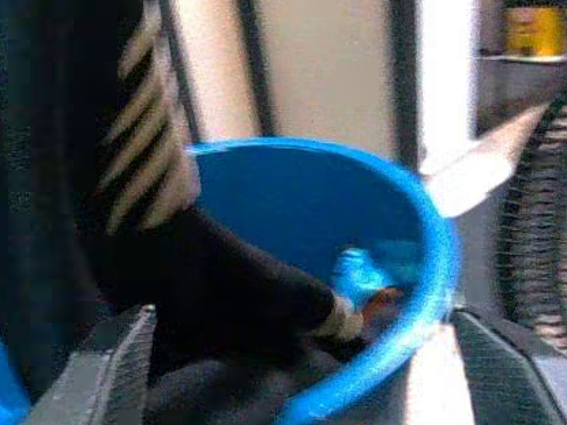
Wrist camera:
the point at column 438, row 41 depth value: 113.2 centimetres
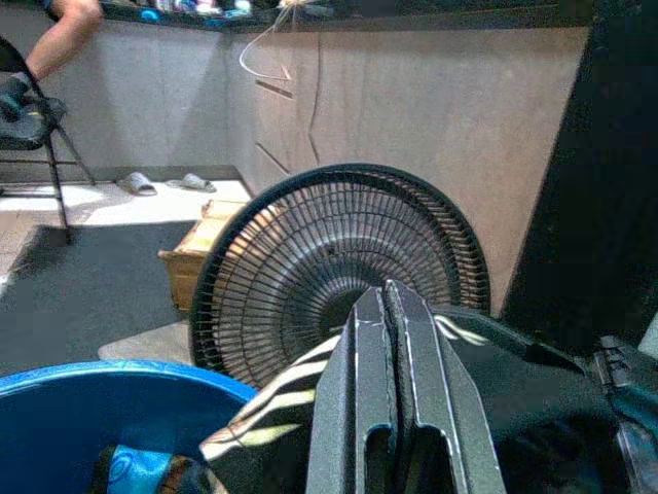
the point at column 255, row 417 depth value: 9.6 centimetres
